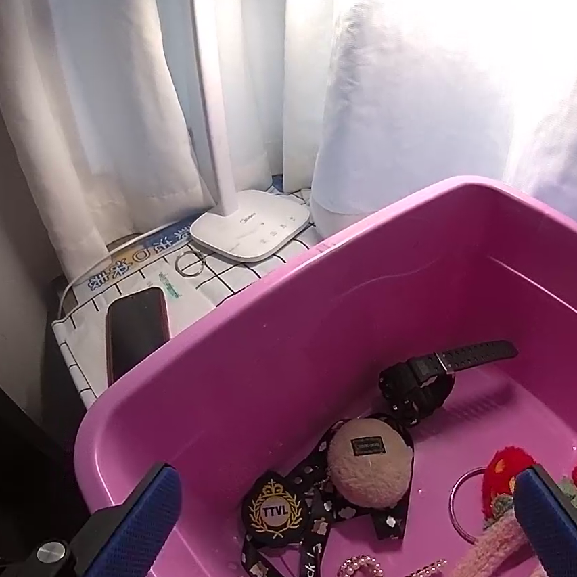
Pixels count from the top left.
Find the gold crest badge and give the pixel.
(274, 510)

Find a black wristwatch and give the pixel.
(420, 381)

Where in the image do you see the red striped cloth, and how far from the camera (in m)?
I can't answer that: there isn't a red striped cloth in the photo.

Find the white desk lamp. Give the pixel, then the depth in m.
(251, 229), 0.530 meters

For my lab report, what is the width of the round beige plush puff? Give it in m.
Somewhere near 0.066 meters.

